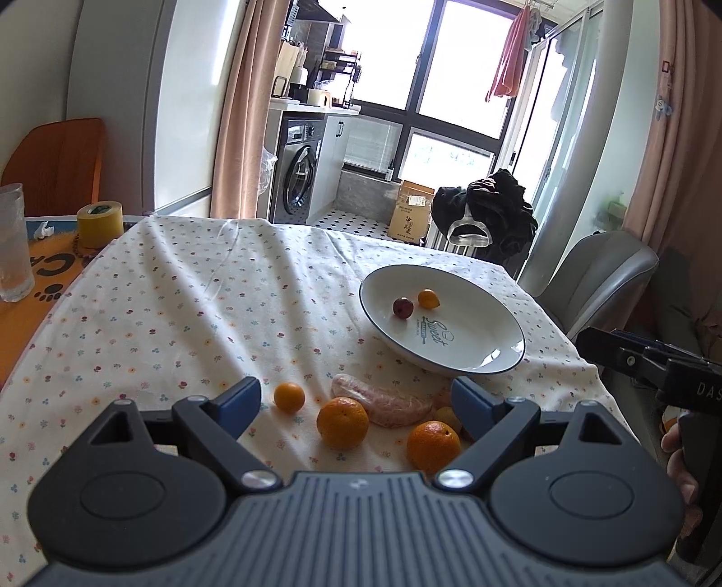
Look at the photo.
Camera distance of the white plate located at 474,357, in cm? 37.6 cm
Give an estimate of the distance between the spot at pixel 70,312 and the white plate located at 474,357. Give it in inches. 18.5 in
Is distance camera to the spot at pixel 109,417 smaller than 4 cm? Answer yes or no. no
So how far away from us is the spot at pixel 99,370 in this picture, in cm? 23.5 cm
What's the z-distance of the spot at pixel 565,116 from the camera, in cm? 123.7 cm
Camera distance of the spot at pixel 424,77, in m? 2.306 m
